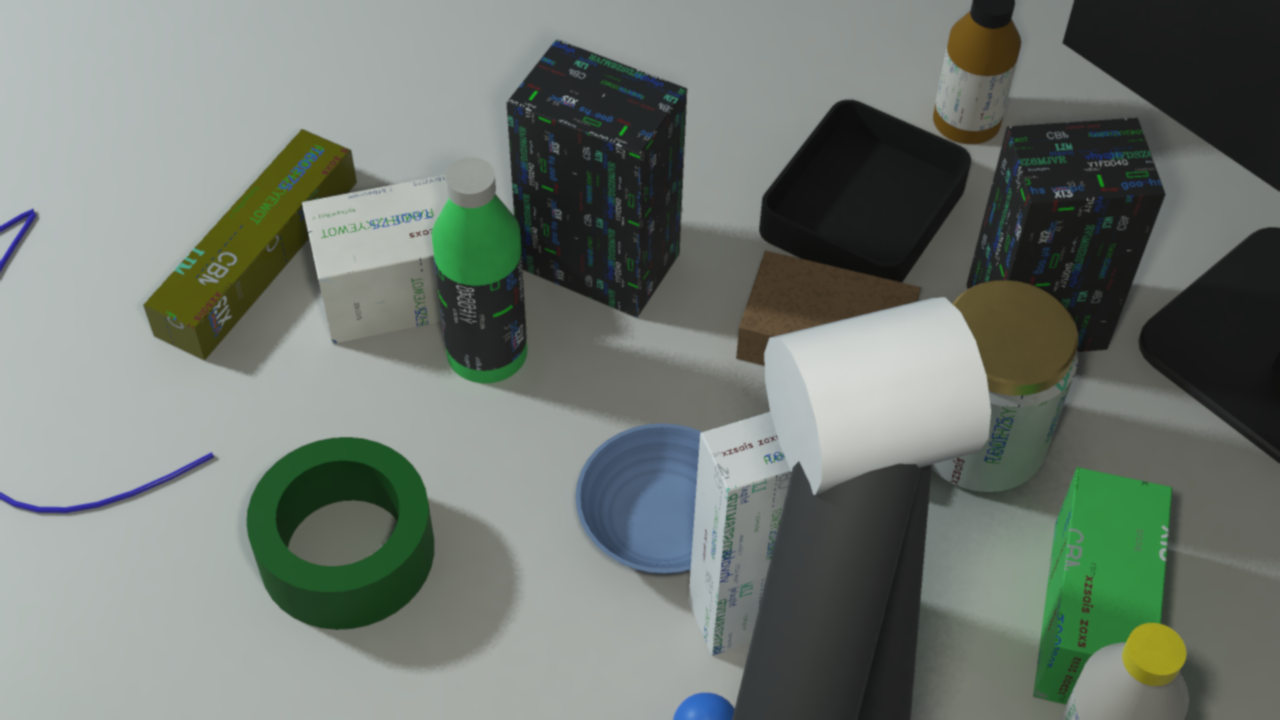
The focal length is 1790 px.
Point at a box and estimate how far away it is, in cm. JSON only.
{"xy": [248, 246], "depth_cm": 124.1}
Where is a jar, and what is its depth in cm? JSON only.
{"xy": [1018, 380], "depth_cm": 107.6}
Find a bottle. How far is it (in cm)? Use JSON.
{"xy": [977, 73], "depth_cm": 129.8}
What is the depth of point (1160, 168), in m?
1.34
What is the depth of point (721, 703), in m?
1.04
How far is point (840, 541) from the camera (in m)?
0.69
